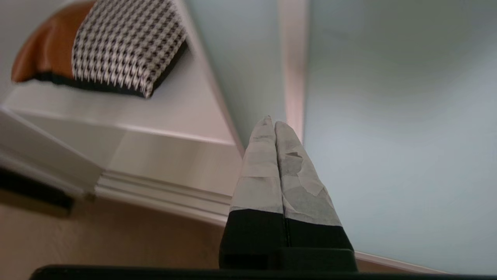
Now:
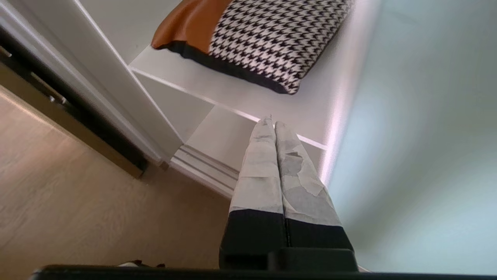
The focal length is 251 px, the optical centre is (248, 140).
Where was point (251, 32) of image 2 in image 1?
[104, 47]
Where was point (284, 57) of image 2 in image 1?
[136, 64]
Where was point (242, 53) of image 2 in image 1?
[101, 69]
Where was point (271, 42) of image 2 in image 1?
[122, 52]
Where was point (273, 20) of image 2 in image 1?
[122, 32]
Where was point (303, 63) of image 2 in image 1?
[153, 66]
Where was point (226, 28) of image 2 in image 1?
[82, 47]
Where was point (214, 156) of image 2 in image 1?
[139, 174]
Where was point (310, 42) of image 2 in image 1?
[158, 47]
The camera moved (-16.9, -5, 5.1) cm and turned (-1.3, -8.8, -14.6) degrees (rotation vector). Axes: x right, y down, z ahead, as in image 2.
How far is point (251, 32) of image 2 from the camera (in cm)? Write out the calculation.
In image 1: (104, 47)
Lens distortion: small
With the camera's turn undone = (104, 47) rotated by (1.3, 8.8, 14.6) degrees = (176, 20)
Parallax in x = 176 - 251 = -75 px
Pixels from centre = 176 - 248 = -72 px
Depth = (focal length * move right - pixels from centre * move ahead) / parallax = (251 * (-16.9) - (-72) * 5.1) / (-75) = (-4241.9 - (-367.2)) / (-75) = -3874.7 / (-75) = 51.7 cm
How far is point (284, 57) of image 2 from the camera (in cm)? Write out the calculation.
In image 1: (136, 64)
Lens distortion: small
With the camera's turn undone = (136, 64) rotated by (1.3, 8.8, 14.6) degrees = (201, 42)
Parallax in x = 201 - 284 = -83 px
Pixels from centre = 201 - 248 = -47 px
Depth = (focal length * move right - pixels from centre * move ahead) / parallax = (251 * (-16.9) - (-47) * 5.1) / (-83) = (-4241.9 - (-239.7)) / (-83) = -4002.2 / (-83) = 48.2 cm
